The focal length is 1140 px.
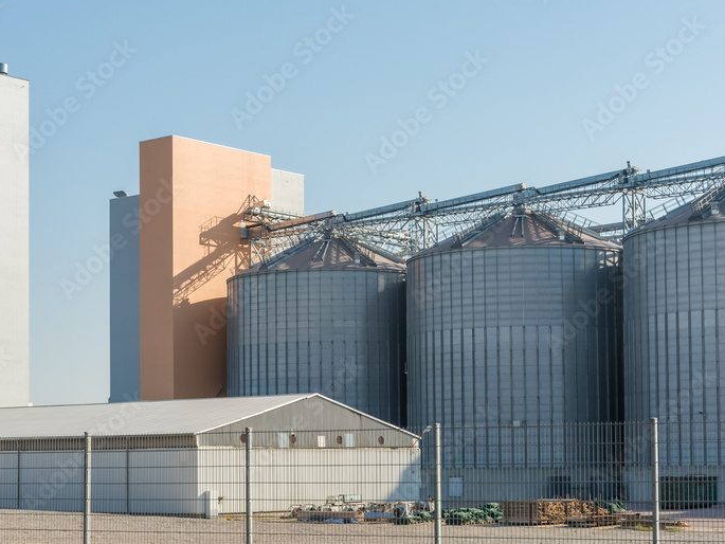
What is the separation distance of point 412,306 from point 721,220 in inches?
750

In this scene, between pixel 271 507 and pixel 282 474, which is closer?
pixel 271 507

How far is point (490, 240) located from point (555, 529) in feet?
136

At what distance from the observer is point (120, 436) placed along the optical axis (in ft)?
146

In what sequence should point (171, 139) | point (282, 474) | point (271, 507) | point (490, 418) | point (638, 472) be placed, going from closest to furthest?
point (638, 472)
point (271, 507)
point (282, 474)
point (490, 418)
point (171, 139)

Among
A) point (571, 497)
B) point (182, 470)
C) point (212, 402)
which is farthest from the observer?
point (212, 402)

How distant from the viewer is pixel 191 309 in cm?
7677

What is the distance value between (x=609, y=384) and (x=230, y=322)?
84.7 feet

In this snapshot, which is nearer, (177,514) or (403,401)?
(177,514)

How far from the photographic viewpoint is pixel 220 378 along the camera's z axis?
78188 mm

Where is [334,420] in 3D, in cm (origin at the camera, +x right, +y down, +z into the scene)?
(-121, 653, 4982)

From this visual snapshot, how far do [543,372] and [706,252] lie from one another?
1079cm

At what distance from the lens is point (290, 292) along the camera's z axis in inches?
2813

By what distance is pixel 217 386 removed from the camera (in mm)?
77808

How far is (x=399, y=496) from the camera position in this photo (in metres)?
37.6

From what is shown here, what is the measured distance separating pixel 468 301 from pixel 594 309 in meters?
6.91

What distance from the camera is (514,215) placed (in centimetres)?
6603

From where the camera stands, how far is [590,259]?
63.3 m

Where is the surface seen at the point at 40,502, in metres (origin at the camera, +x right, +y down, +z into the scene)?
(-10.98, 7.85, 38.61)

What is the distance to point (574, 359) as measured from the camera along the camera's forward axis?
61.4 metres

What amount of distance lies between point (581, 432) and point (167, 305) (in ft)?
107

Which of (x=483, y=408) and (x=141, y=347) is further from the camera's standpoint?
(x=141, y=347)

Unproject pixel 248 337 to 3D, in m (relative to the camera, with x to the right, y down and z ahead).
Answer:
(-7.30, 4.16, 72.48)
